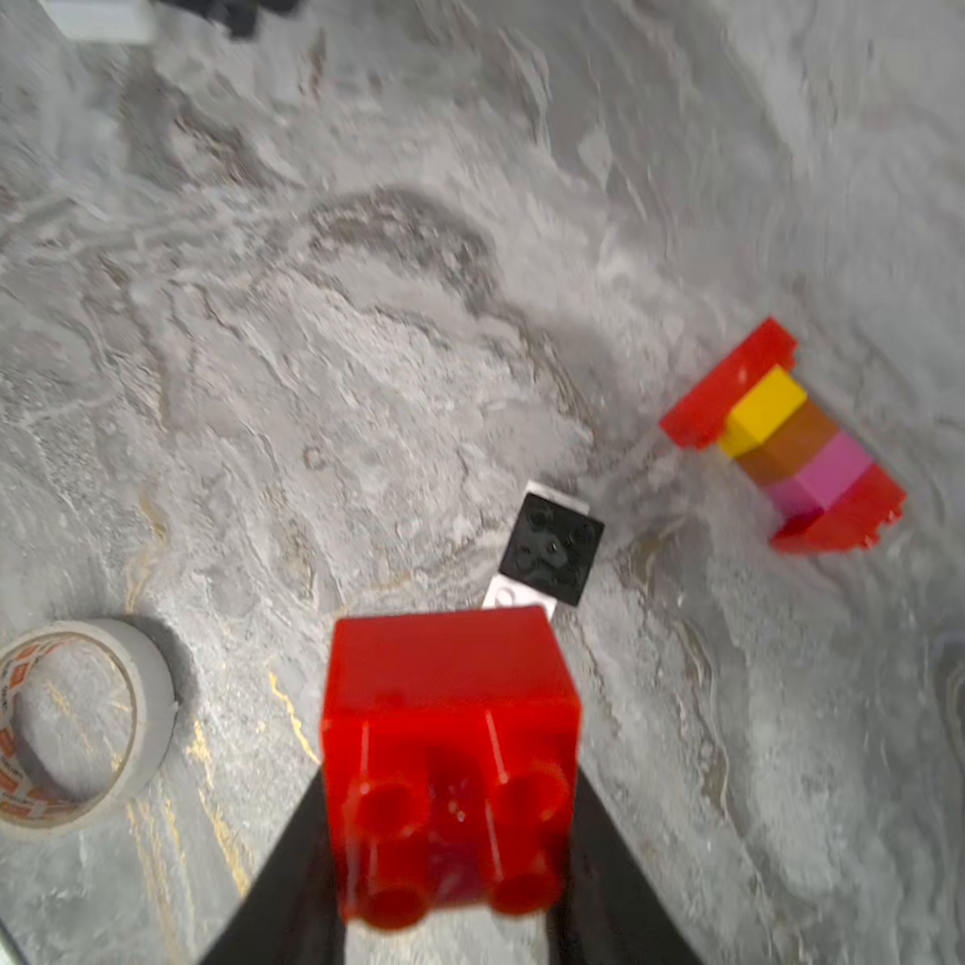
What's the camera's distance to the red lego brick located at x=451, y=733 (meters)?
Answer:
0.069 meters
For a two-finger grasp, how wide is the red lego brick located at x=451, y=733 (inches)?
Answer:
1.3 inches
